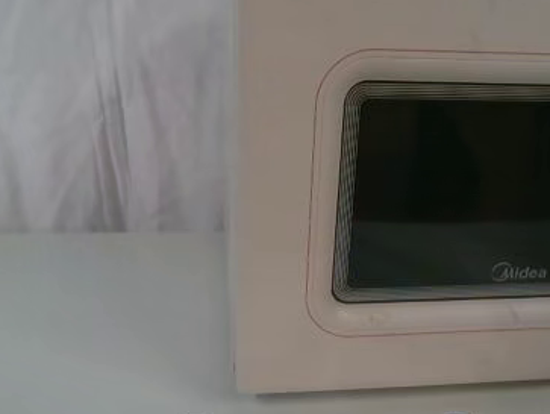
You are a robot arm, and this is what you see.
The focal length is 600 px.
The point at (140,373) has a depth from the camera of 0.407 m.
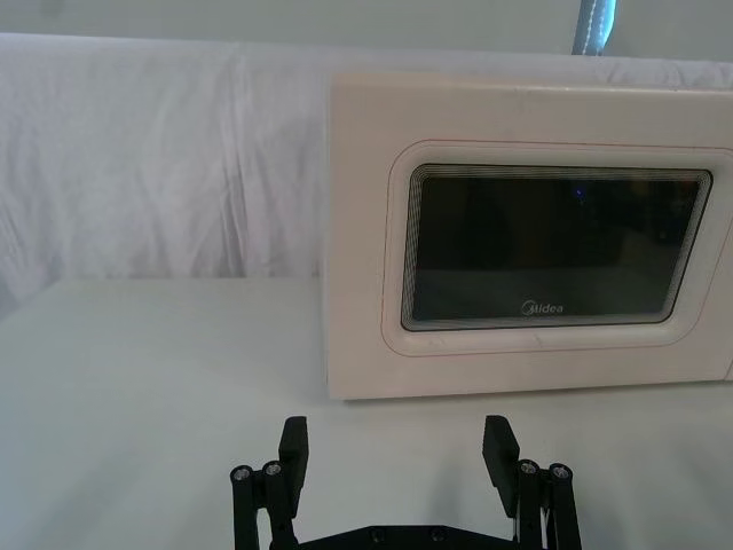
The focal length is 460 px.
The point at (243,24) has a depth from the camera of 0.786 m.
